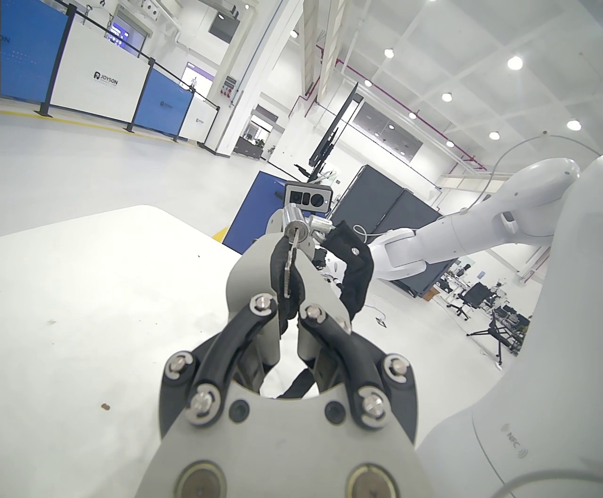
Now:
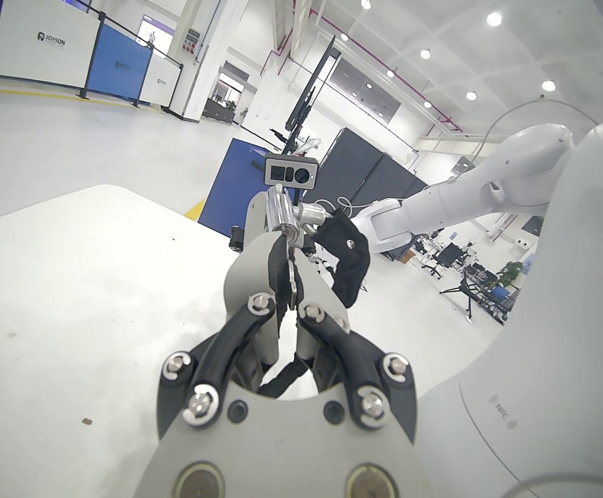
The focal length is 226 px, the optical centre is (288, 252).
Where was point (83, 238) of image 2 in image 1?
[122, 248]
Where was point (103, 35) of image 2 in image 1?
[152, 78]
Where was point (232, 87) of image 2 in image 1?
[262, 127]
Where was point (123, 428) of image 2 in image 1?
[136, 418]
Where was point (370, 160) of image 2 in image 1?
[390, 195]
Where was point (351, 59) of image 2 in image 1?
[373, 102]
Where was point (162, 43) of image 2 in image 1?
[203, 88]
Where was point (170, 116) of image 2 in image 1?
[205, 151]
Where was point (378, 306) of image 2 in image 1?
[398, 344]
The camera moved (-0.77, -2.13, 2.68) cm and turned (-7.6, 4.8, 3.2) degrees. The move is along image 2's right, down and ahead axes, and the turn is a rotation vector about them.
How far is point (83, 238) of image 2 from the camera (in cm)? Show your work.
In image 1: (122, 248)
Lens distortion: too large to triangulate
Depth by eye ≈ 39.4 cm
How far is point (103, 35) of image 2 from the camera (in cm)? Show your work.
In image 1: (152, 78)
Lens distortion: too large to triangulate
Depth by eye ≈ 282.5 cm
